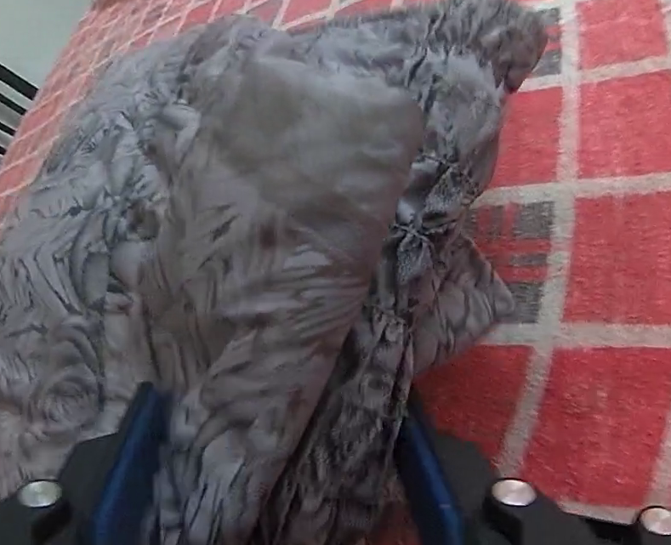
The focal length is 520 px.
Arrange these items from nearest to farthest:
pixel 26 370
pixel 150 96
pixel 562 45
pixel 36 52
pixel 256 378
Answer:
pixel 256 378, pixel 26 370, pixel 150 96, pixel 562 45, pixel 36 52

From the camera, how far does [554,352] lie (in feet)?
0.479

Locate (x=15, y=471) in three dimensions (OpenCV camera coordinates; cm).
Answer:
(-8.4, 5.5, 11.4)

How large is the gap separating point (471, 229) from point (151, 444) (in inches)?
5.06

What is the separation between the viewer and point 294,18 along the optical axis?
1.029 feet

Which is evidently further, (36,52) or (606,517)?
(36,52)

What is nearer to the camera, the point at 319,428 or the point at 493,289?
the point at 319,428

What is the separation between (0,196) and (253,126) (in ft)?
2.041

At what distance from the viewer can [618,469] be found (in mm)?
121

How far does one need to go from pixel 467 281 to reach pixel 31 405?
120 mm

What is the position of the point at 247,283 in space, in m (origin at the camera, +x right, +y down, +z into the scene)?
(-0.017, 0.002, 0.101)

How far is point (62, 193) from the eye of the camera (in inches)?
5.92

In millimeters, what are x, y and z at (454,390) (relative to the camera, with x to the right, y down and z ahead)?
(38, 37, 159)

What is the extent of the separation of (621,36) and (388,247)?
0.151 m

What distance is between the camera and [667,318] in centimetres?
13.0

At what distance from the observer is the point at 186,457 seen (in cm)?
9.9

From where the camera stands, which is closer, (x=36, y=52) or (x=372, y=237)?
(x=372, y=237)

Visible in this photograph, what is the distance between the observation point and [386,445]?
4.30 inches

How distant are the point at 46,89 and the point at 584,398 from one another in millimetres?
790

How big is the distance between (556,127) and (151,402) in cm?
16.3

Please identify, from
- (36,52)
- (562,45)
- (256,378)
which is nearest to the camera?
(256,378)

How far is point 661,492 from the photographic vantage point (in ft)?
0.364

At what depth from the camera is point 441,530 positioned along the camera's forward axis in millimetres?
78
